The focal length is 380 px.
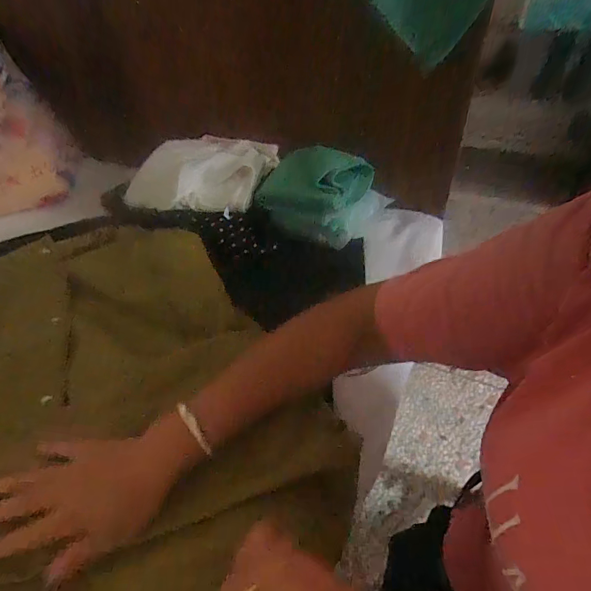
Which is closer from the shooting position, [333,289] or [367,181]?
[367,181]

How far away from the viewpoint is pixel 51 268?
55.0 cm

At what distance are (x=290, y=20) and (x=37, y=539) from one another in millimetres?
515

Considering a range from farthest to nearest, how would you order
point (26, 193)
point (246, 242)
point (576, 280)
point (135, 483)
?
1. point (26, 193)
2. point (246, 242)
3. point (135, 483)
4. point (576, 280)

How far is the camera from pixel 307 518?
0.327 m

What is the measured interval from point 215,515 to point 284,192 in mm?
437

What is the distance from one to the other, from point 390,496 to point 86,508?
72.2 cm

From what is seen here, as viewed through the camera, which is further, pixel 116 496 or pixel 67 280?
pixel 67 280

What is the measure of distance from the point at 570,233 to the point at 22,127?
1.001 m

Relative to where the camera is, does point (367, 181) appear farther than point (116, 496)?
Yes

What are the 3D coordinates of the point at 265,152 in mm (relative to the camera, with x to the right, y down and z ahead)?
(-56, -272, 730)

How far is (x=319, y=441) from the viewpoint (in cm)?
35.6

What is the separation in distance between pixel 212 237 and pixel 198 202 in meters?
0.066

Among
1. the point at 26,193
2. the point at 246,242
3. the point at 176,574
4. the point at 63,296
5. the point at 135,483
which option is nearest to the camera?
the point at 176,574

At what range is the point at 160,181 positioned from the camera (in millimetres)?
688

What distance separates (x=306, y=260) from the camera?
618 mm

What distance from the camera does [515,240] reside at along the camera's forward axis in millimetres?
259

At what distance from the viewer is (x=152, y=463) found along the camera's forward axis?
0.349m

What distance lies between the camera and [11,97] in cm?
84.8

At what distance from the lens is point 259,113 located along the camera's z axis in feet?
2.160

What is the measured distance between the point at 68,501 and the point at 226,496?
5.25 inches

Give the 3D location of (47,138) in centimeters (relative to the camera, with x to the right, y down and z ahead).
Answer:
(-56.5, -35.8, 87.6)

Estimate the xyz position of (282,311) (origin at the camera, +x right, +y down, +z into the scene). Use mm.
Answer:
(-22, 27, 648)
